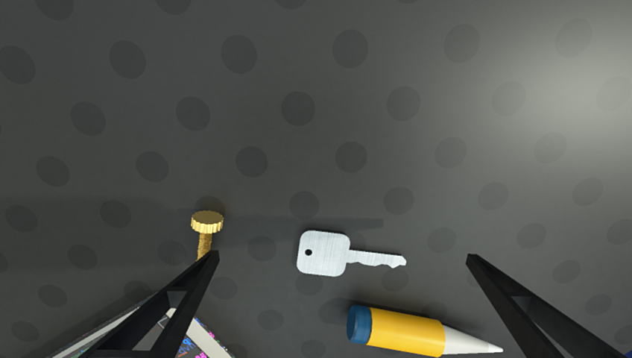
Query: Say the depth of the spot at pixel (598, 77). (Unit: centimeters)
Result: 13.4 centimeters
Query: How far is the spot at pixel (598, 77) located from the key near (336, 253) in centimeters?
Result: 14.5 centimeters
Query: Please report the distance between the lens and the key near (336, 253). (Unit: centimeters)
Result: 15.7 centimeters
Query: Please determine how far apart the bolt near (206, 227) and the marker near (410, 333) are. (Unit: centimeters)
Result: 11.9 centimeters
